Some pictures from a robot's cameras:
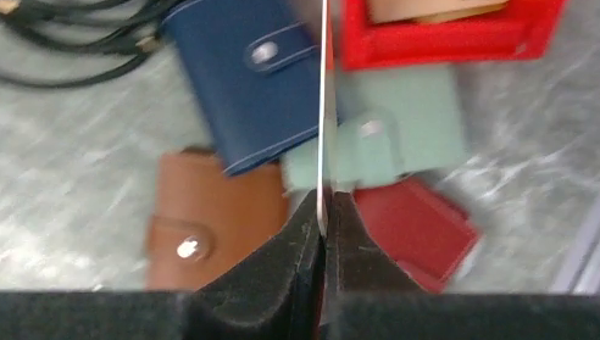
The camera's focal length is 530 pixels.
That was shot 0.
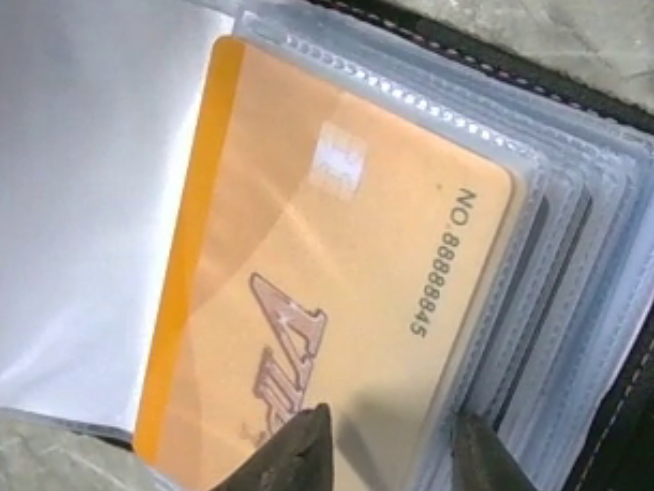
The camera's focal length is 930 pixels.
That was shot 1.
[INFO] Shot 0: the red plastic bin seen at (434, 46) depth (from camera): 29.3 centimeters
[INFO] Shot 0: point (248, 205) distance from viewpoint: 31.8 centimeters
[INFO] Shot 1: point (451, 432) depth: 14.4 centimeters
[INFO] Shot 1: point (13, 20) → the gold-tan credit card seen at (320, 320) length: 7.4 centimeters
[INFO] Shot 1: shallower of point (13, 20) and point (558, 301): point (558, 301)
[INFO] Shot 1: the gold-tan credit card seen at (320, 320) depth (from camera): 15.0 centimeters
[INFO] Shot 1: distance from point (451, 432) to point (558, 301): 2.7 centimeters
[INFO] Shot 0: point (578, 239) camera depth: 33.8 centimeters
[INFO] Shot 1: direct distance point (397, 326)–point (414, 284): 0.8 centimeters
